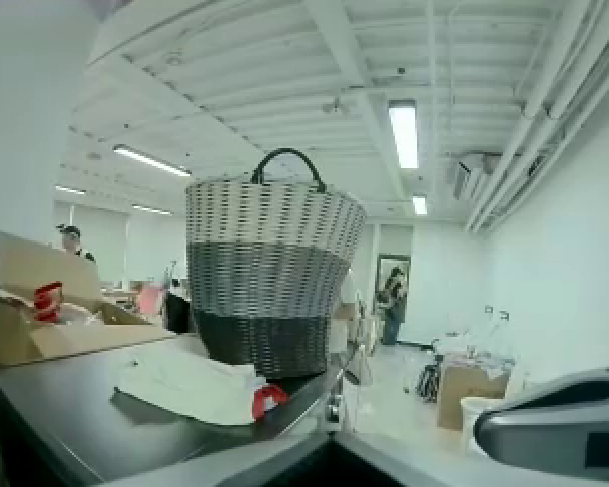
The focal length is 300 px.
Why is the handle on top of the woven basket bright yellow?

The basket's handle isn't yellow; it's dark.

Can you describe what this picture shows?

A tall woven basket with a dark handle stands on a dark surface beside a pale crumpled item and an open cardboard box, in a bright white room with people in the background.

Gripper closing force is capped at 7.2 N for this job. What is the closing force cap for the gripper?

7.2 N

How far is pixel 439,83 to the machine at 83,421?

2.62 m.

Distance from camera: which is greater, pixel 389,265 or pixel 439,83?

Pixel 389,265.

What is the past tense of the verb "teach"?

Taught

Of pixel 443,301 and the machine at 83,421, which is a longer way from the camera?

Pixel 443,301.

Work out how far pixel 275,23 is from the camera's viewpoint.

1.78 m.

